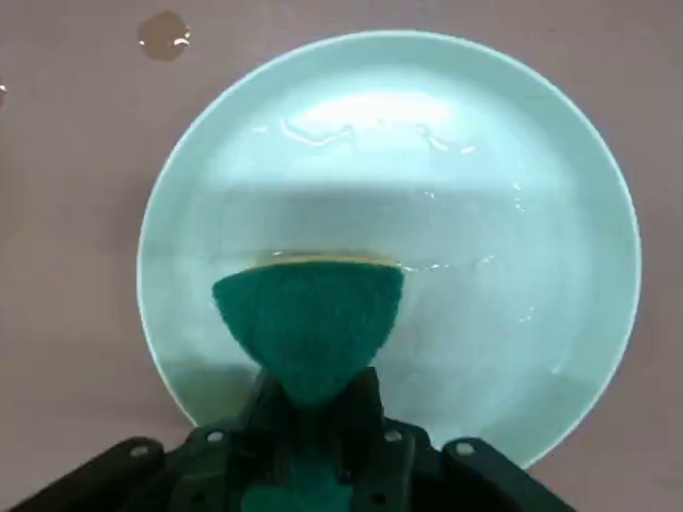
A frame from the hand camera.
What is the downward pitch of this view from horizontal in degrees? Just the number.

77

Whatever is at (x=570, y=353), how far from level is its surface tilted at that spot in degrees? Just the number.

32

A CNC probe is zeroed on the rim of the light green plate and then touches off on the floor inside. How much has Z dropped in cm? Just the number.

1.7

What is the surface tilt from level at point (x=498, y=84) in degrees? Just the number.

52

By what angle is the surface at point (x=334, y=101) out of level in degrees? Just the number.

14

